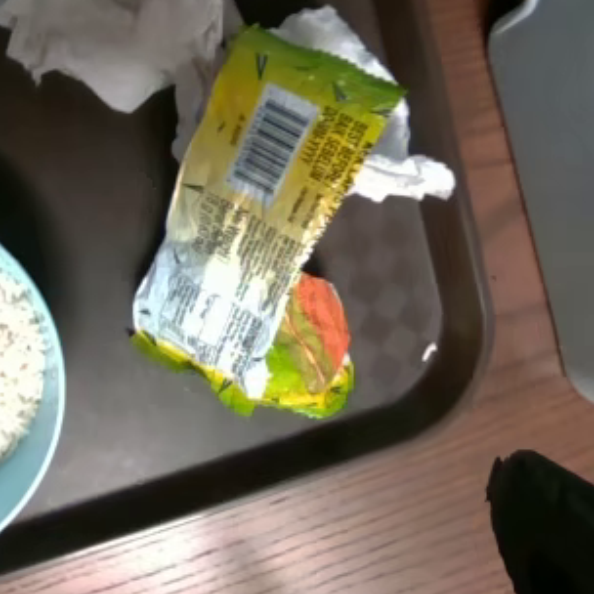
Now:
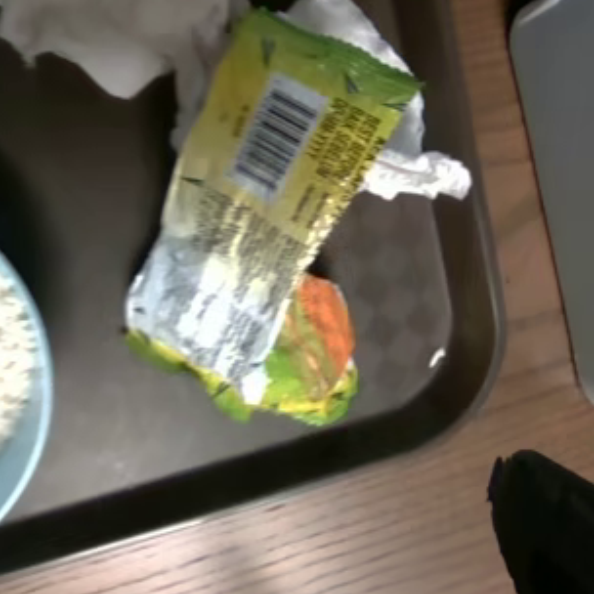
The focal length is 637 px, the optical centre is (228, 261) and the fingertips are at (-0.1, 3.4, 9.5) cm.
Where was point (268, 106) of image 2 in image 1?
[263, 115]
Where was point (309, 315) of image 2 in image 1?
[306, 312]
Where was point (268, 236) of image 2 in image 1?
[266, 237]
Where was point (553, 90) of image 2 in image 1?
[530, 96]
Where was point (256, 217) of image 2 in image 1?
[255, 220]
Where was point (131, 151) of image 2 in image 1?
[135, 161]
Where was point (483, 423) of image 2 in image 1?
[476, 413]
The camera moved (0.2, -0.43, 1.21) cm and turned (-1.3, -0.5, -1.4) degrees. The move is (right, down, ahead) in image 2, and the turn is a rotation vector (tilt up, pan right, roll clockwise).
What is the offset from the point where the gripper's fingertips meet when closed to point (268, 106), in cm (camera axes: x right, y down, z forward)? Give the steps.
In image 1: (263, 115)
Lens distortion: small
Corrected for the turn = (263, 115) rotated by (1.3, 0.5, 1.4) degrees = (273, 101)
Parallax in x = 273 - 268 = 5 px, too small to triangulate
Depth by eye ≈ 17.4 cm
Right of the camera = (x - centre x) × depth / focal length = (268 - 228) × 17.4 / 637 = 1.1 cm
Down from the camera = (y - centre y) × depth / focal length = (106 - 261) × 17.4 / 637 = -4.2 cm
Offset = (right, down, depth) - fingertips = (1.1, -4.2, 17.4) - (-0.1, 3.4, 9.5) = (1.2, -7.6, 7.9) cm
If I closed now, would that point be between the fingertips? no
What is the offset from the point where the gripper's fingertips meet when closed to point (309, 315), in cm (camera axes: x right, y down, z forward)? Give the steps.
In image 1: (306, 312)
Lens distortion: small
Corrected for the turn = (306, 312) rotated by (1.3, 0.5, 1.4) degrees = (310, 299)
Parallax in y = 299 - 315 = -16 px
Pixels from centre = 299 - 261 = 38 px
Depth = (focal length × move down - pixels from centre × move ahead) / parallax = (637 × (-0.43) - 38 × 1.21) / (-16) = (-273.91 - 45.98) / (-16) = -319.89 / (-16) = 20.0 cm
Right of the camera = (x - centre x) × depth / focal length = (309 - 228) × 20.0 / 637 = 2.5 cm
Down from the camera = (y - centre y) × depth / focal length = (315 - 261) × 20.0 / 637 = 1.7 cm
Offset = (right, down, depth) - fingertips = (2.5, 1.7, 20.0) - (-0.1, 3.4, 9.5) = (2.6, -1.7, 10.5) cm
If I closed now, would that point be between the fingertips? no
